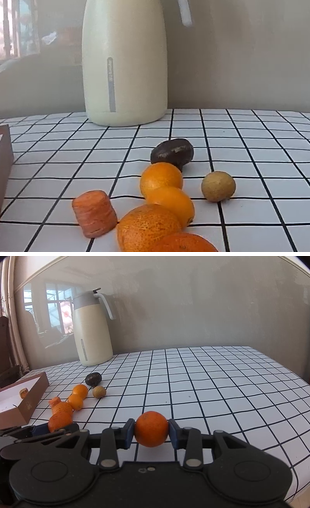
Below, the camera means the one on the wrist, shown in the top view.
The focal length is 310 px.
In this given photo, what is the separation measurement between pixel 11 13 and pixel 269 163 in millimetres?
556

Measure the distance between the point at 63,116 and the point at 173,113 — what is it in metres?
0.197

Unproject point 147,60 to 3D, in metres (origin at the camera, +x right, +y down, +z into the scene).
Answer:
(-0.011, -0.095, 0.434)

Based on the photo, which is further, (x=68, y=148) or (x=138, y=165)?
(x=68, y=148)

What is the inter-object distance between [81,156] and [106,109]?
10.7cm

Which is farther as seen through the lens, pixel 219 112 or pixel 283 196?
pixel 219 112

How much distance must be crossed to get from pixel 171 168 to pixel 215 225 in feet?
0.185

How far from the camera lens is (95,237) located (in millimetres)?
200

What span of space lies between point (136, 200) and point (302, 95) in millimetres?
431

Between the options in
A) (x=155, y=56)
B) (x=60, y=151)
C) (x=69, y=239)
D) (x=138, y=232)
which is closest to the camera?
(x=138, y=232)

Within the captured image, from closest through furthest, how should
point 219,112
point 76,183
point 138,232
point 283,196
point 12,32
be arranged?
point 138,232 → point 283,196 → point 76,183 → point 219,112 → point 12,32

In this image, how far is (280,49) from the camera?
20.60 inches

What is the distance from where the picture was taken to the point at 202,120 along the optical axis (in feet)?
1.539

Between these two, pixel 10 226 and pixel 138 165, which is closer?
pixel 10 226

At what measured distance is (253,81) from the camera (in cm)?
54.4

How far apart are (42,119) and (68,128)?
3.58 inches

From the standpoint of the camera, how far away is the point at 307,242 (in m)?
0.181

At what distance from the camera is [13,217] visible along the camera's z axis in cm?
23.0

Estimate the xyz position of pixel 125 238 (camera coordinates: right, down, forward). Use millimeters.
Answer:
(-17, 61, 161)

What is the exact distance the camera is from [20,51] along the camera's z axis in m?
0.572

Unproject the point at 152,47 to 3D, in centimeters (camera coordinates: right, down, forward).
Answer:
(-0.4, -11.4, 43.6)

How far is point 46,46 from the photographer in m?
0.566

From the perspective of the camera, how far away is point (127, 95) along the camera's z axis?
1.419 feet
